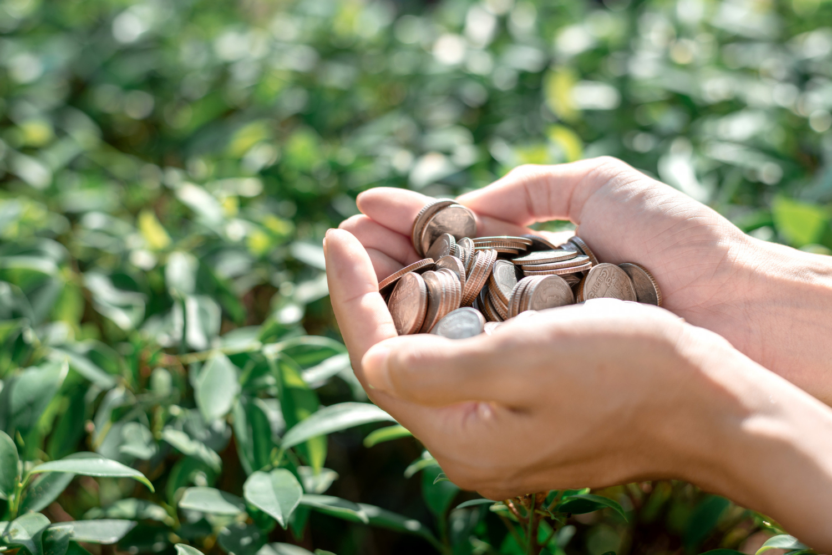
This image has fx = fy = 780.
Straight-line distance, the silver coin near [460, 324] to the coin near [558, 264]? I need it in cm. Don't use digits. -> six centimetres
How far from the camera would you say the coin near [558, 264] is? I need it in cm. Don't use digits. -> thirty-one centimetres
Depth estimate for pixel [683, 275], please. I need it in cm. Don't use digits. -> thirty-two centimetres
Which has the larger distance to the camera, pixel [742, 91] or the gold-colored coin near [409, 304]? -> pixel [742, 91]
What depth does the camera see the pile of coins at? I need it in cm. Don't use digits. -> thirty-one centimetres
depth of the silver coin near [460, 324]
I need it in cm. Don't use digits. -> twenty-eight centimetres
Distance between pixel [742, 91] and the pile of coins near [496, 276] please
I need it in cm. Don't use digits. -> twenty-five centimetres
